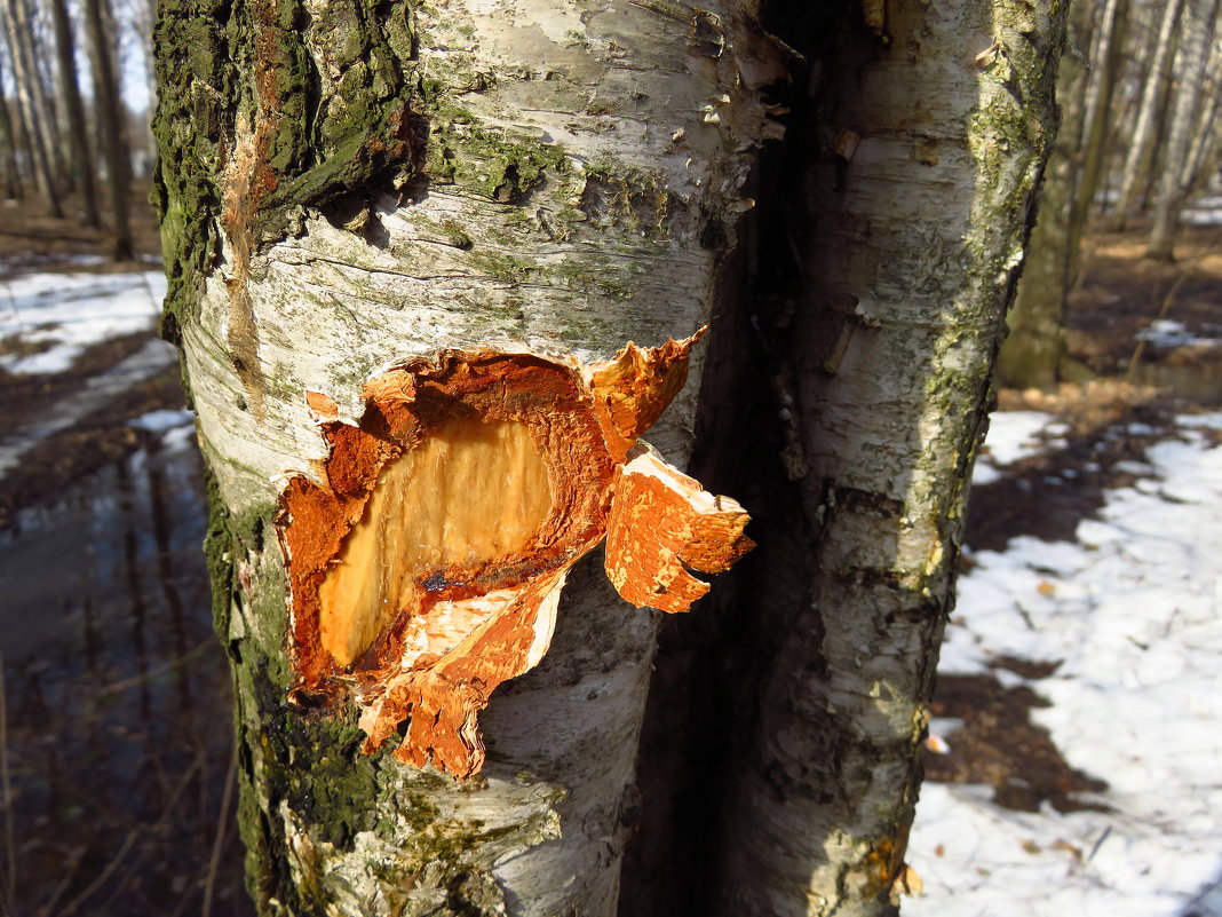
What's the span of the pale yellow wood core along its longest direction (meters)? 0.120 m
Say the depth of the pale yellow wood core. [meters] 0.425 m
